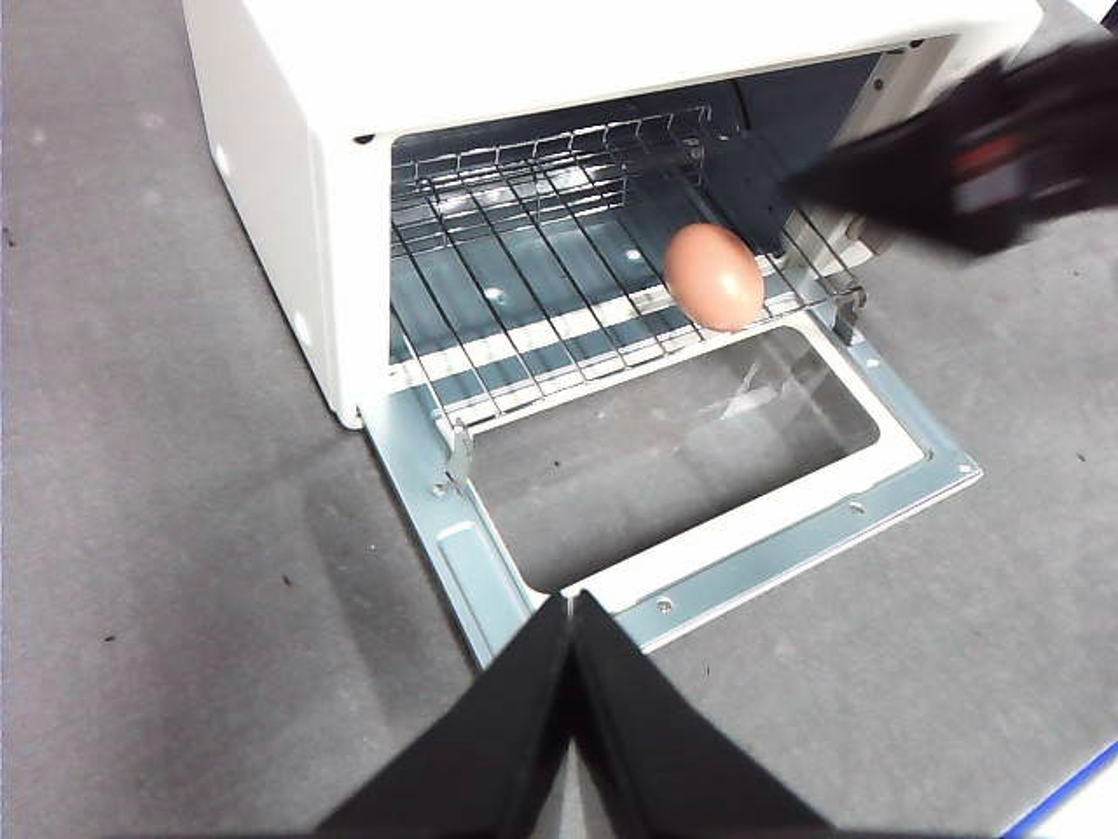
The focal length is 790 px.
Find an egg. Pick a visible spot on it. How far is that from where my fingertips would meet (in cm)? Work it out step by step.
Where the fingertips would meet: at (578, 611), depth ~ 12.3 cm
Egg: at (711, 275), depth ~ 40.5 cm
Forward = object depth - fingertip depth = 40.5 - 12.3 = 28.2 cm
Right of the fingertips ~ 7.0 cm
Down from the fingertips ~ -10.4 cm
Total distance = sqrt(forward**2 + right**2 + down**2) = sqrt(28.2**2 + 7.0**2 + (-10.4)**2) = 30.9 cm
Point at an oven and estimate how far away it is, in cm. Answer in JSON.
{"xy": [463, 187], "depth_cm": 50.9}
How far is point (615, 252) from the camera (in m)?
0.508
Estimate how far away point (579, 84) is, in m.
0.276
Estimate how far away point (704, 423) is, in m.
0.468
